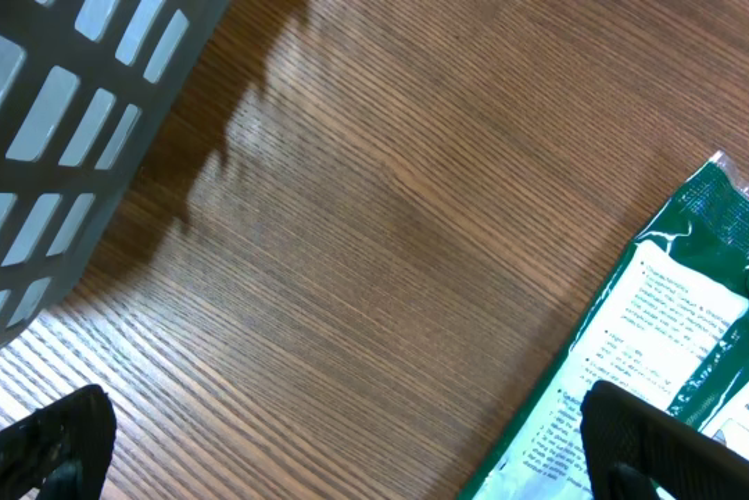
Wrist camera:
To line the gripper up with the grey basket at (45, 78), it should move 3.3 inches left and 2.4 inches up.
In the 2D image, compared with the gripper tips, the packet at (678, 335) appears higher.
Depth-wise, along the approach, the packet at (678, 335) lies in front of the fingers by 3.5 inches.
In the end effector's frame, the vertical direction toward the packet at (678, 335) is down.
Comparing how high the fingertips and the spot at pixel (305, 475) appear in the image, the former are higher.
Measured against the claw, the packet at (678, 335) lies right.
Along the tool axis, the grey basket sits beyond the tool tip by 2.4 inches.
